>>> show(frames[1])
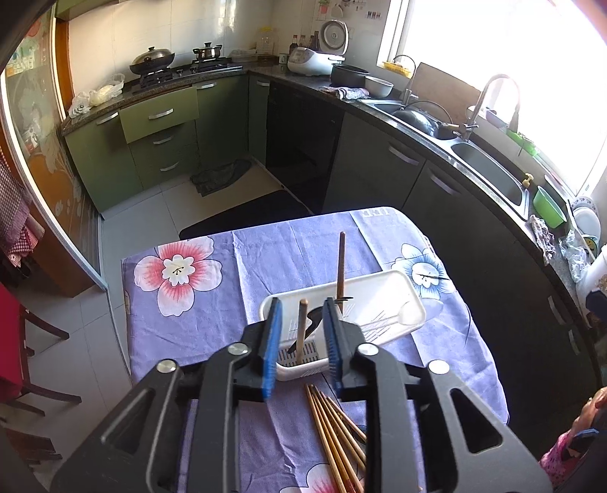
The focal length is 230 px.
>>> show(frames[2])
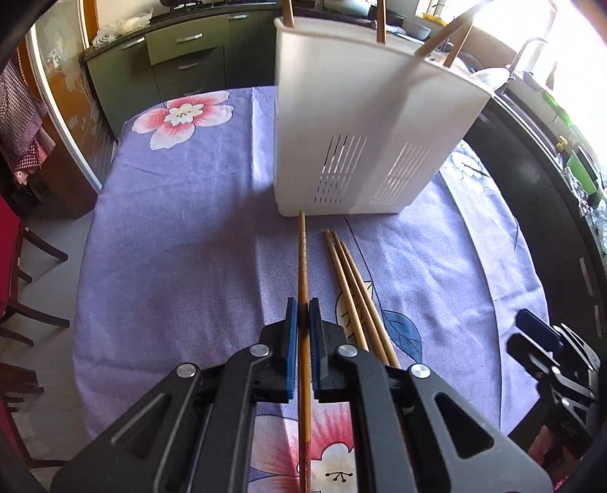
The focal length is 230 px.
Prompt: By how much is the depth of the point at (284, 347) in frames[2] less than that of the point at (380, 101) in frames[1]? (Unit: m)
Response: 0.819

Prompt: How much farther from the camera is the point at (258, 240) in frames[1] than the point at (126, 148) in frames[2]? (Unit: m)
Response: 0.183

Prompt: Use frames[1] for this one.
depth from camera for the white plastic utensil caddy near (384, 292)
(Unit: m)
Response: 0.208

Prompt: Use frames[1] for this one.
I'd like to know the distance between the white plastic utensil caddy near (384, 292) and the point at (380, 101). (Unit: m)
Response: 1.055

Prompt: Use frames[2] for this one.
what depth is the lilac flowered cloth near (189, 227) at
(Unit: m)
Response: 0.194

